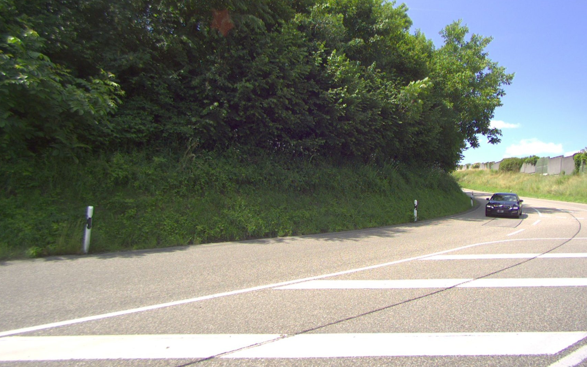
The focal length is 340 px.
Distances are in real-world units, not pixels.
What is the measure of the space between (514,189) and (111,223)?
7326cm

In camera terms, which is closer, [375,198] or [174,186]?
[174,186]

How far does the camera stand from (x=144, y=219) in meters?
9.52

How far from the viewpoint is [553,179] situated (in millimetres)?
56045

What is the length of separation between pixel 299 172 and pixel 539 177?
65.9 m

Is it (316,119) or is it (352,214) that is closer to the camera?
(352,214)

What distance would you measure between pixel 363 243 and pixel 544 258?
166 inches

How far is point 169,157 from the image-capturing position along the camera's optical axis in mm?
11615

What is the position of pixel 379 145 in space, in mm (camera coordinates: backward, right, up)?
(-20079, 5180, 2198)

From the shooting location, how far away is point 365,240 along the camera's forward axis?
397 inches

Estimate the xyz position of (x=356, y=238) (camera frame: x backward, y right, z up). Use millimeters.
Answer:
(-10439, 1973, -1637)

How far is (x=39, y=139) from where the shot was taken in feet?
33.7

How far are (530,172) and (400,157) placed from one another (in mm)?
57684

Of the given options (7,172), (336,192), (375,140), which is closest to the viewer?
(7,172)

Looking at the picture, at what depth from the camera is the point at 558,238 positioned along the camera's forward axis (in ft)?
35.8

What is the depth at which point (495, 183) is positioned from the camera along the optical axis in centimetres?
7610

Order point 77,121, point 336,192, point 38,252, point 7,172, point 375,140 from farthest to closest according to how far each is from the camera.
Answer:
point 375,140, point 336,192, point 77,121, point 7,172, point 38,252

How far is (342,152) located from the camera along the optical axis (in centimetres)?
1816

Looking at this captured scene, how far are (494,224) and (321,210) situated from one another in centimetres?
791

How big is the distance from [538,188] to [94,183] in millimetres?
67649

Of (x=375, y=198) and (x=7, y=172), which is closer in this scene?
(x=7, y=172)

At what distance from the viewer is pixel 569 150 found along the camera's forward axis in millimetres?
57814

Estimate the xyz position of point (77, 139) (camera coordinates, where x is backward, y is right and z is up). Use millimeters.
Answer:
(-10205, -6473, 1267)
